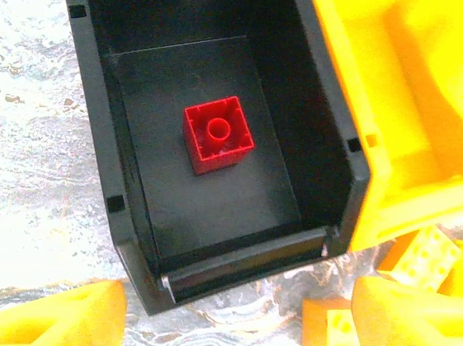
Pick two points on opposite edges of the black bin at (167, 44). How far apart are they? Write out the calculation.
True span ≈ 11.9 cm
Edges: (95, 148), (343, 98)
Span in pixels = sqrt((343 - 95)^2 + (148 - 98)^2) = 253 px
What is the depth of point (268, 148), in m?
0.230
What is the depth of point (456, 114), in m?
0.228
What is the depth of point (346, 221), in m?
0.173
